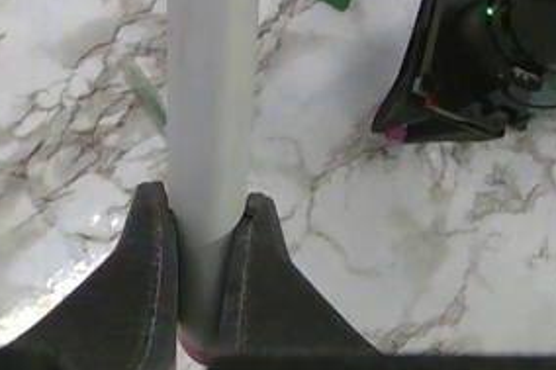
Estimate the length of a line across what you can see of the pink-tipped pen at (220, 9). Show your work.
Real size ≈ 1.2 cm
Opposite edges: (168, 9), (258, 10)
Size in pixels = sqrt((258 - 168)^2 + (10 - 9)^2) = 90 px
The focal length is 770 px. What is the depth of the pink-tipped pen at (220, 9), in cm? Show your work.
Distance = focal length * real size / size in pixels = 770 * 1.2 / 90 = 10.3 cm
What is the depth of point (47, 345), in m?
0.077
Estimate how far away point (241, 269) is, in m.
0.101
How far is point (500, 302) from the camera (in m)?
0.529
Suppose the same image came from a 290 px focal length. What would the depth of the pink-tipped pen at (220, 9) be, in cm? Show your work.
Distance = focal length * real size / size in pixels = 290 * 1.2 / 90 = 3.9 cm
